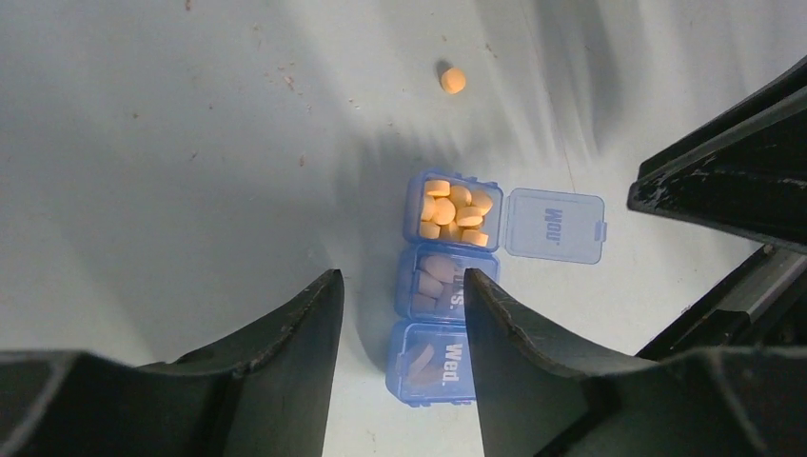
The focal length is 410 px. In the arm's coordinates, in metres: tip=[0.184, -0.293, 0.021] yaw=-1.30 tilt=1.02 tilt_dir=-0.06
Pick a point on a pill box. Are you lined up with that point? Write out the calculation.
Pill box: pixel (429, 378)
Going straight down, the gripper lands at: (396, 280)
Offset right in the image ≈ 0.010 m
Offset up in the image ≈ -0.036 m
Image right, in the arm's axes = (cos(yaw), sin(yaw)) = (cos(-1.30), sin(-1.30)) = (0.267, -0.964)
Image up, in the arm's axes = (-sin(yaw), cos(yaw)) = (0.964, 0.267)
Move = offset right × image right + offset up × image up = 0.010 × (0.267, -0.964) + (-0.036) × (0.964, 0.267) = (-0.032, -0.019) m
Target = tip + move = (0.184, -0.293) + (-0.032, -0.019) = (0.152, -0.312) m
Distance to move = √((-0.032)² + (-0.019)²) = 0.037 m
Lined up (within 0.02 m)? 0.037 ≥ 0.02, so no
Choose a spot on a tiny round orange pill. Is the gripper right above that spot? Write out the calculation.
Tiny round orange pill: pixel (452, 80)
Going straight down, the gripper lands at: (396, 280)
Offset right in the image ≈ 0.030 m
Offset up in the image ≈ 0.084 m
Image right, in the arm's axes = (cos(yaw), sin(yaw)) = (cos(-1.30), sin(-1.30)) = (0.267, -0.964)
Image up, in the arm's axes = (-sin(yaw), cos(yaw)) = (0.964, 0.267)
Move = offset right × image right + offset up × image up = 0.030 × (0.267, -0.964) + 0.084 × (0.964, 0.267) = (0.089, -0.006) m
Target = tip + move = (0.184, -0.293) + (0.089, -0.006) = (0.273, -0.299) m
Distance to move = √(0.089² + (-0.006)²) = 0.089 m
Lined up (within 0.02 m)? 0.089 ≥ 0.02, so no
